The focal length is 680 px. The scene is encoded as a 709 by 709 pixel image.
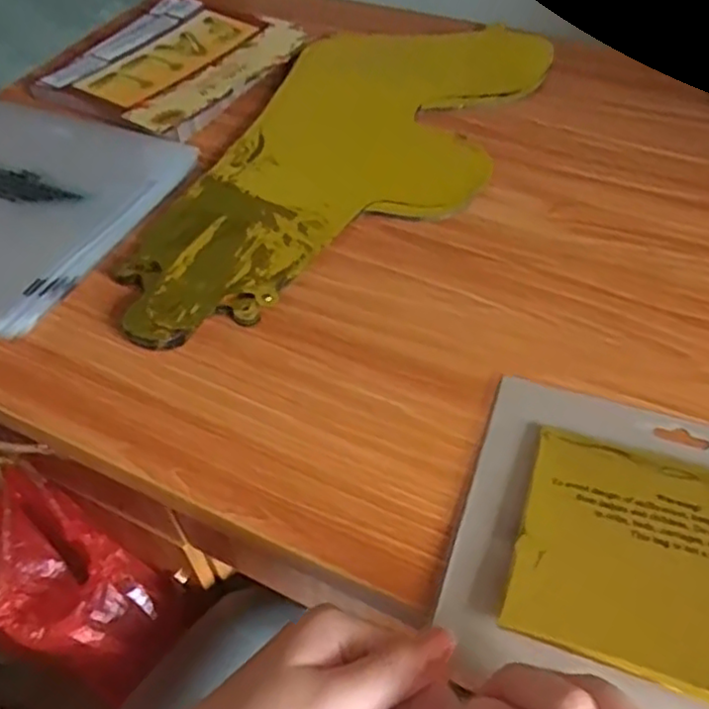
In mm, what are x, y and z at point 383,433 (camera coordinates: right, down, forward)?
(16, 42, 366)

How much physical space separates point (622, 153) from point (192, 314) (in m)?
0.340

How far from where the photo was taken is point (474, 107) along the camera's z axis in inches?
22.28

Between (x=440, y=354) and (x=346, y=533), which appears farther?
(x=440, y=354)

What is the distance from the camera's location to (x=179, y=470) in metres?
0.356

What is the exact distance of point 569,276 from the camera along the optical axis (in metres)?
0.433

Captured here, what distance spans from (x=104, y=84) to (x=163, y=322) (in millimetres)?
292

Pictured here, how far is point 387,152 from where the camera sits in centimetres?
52.7

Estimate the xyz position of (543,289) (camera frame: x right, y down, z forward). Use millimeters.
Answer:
(118, -41, 428)

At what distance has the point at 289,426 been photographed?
373 millimetres

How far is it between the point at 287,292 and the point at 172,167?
156mm

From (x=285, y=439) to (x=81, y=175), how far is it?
273mm

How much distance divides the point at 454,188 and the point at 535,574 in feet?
0.951

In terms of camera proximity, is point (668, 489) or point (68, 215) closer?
point (668, 489)

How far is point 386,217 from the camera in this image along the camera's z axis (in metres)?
0.481

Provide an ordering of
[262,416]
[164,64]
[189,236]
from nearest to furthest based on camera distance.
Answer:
[262,416] → [189,236] → [164,64]

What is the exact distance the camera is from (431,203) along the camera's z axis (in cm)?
48.8

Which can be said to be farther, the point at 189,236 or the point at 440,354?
the point at 189,236

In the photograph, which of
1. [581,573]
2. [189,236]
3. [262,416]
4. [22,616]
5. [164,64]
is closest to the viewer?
[581,573]

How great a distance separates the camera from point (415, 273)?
444mm

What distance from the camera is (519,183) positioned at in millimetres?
492

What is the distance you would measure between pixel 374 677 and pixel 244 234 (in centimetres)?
29.3

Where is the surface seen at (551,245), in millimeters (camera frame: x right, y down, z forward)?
(130, -72, 450)
